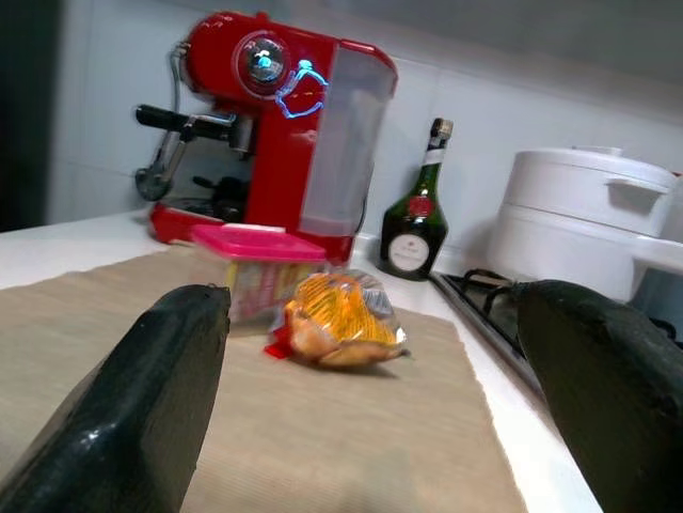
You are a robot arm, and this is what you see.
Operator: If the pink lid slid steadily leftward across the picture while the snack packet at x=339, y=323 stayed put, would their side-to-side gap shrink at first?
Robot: no
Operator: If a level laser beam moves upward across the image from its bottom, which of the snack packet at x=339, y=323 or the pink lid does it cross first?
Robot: the snack packet
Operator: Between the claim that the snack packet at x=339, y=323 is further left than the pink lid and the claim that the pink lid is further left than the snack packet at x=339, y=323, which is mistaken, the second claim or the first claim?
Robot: the first claim
